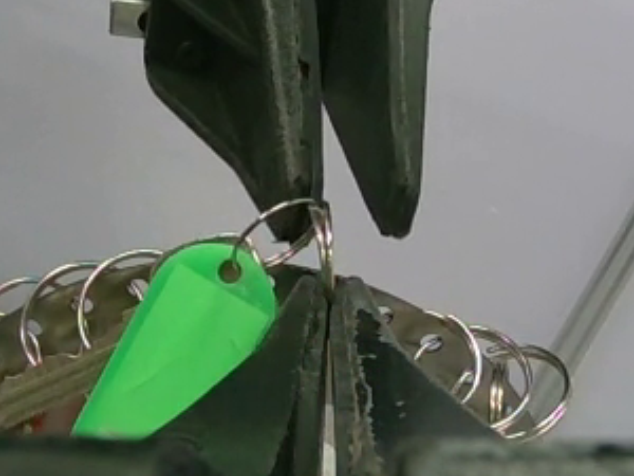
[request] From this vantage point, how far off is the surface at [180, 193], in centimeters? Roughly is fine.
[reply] approx. 84 cm
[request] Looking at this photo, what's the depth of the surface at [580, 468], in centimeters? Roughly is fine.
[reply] approx. 3 cm
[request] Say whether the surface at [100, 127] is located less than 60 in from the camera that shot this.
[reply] yes
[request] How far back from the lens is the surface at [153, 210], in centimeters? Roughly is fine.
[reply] approx. 84 cm
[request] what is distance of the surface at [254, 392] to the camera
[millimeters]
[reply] approx. 93 mm
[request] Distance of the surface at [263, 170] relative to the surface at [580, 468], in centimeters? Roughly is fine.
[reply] approx. 12 cm
